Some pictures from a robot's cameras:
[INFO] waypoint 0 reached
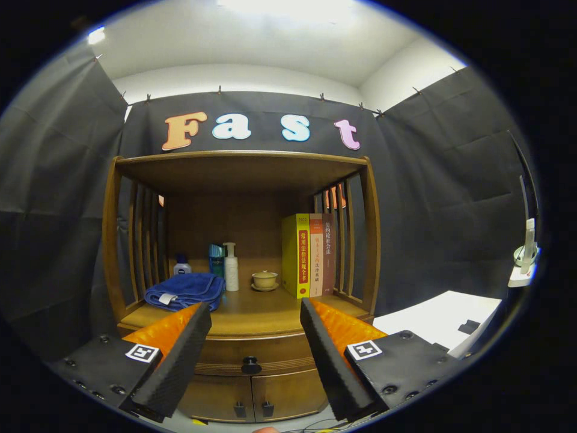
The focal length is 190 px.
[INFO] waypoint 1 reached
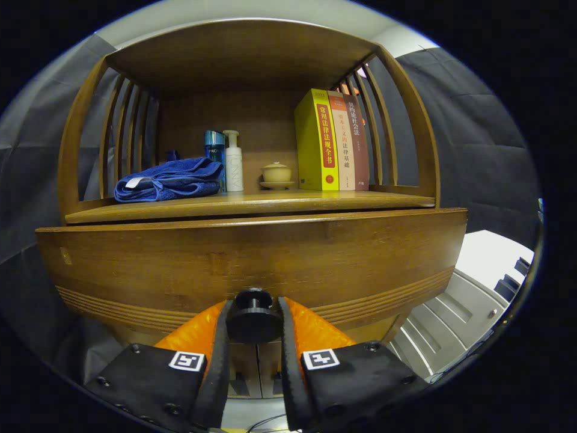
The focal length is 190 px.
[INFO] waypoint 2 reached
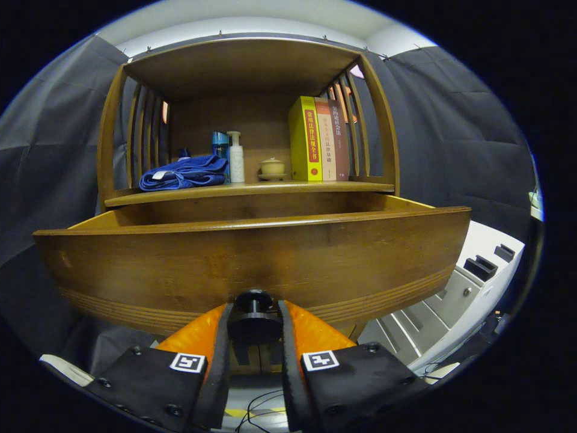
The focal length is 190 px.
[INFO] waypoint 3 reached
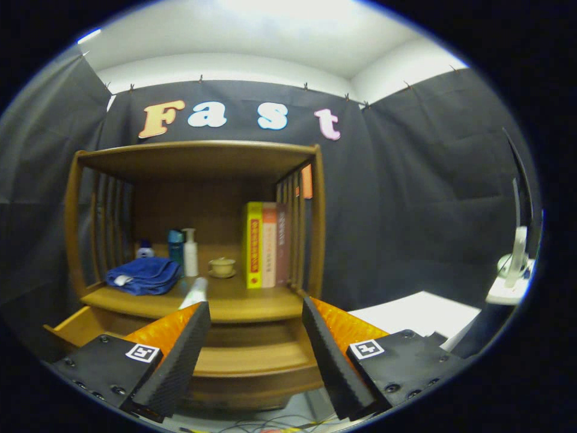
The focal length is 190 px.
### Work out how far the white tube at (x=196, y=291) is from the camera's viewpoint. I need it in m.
0.425 m

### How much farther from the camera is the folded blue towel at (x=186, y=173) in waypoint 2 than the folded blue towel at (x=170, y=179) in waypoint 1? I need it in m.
0.108 m

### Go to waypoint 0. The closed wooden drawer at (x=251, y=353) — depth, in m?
0.312 m

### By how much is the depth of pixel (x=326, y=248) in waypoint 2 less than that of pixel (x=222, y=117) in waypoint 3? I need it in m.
0.693 m

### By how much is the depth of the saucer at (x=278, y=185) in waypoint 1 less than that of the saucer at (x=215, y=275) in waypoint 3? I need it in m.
0.097 m

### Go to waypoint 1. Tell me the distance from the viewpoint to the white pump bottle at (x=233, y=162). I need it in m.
0.486 m

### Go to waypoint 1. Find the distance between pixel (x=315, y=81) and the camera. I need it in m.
0.456 m

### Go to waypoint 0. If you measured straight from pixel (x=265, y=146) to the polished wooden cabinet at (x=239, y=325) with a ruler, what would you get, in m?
1.011 m

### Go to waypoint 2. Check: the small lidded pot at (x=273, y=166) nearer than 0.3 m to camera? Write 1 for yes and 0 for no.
0

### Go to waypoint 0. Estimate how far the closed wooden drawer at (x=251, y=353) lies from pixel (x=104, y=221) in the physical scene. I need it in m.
0.457 m

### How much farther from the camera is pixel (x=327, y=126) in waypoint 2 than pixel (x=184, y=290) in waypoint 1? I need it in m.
0.355 m

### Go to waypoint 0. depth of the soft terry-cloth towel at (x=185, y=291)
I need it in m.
0.416 m

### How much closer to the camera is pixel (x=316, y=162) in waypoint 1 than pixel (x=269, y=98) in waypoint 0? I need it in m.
0.677 m

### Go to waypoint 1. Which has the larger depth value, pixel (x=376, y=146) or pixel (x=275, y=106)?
pixel (x=275, y=106)

